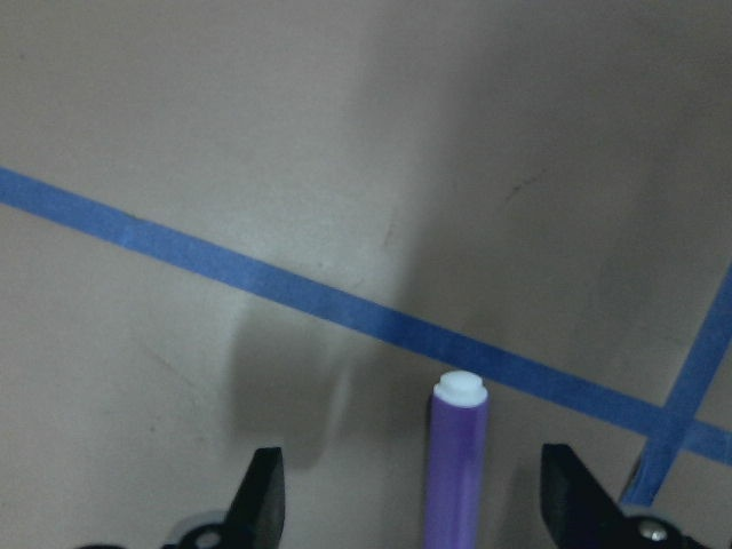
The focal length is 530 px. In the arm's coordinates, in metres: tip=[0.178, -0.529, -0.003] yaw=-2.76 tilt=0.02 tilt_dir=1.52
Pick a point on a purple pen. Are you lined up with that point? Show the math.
Purple pen: at (456, 469)
Spot straight below the gripper: (409, 457)
Gap right in the image ≈ 0.014 m
Gap up in the image ≈ 0.000 m
Image right, in the arm's axes = (cos(yaw), sin(yaw)) = (cos(-2.76), sin(-2.76)) = (-0.928, -0.372)
Image up, in the arm's axes = (-sin(yaw), cos(yaw)) = (0.372, -0.928)
Move = gap right × image right + gap up × image up = 0.014 × (-0.928, -0.372) + 0.000 × (0.372, -0.928) = (-0.013, -0.005) m
New position = tip + move = (0.178, -0.529) + (-0.013, -0.005) = (0.165, -0.534) m
Distance to move = √((-0.013)² + (-0.005)²) = 0.014 m
Lined up (within 0.02 m)? 0.014 < 0.02, so yes
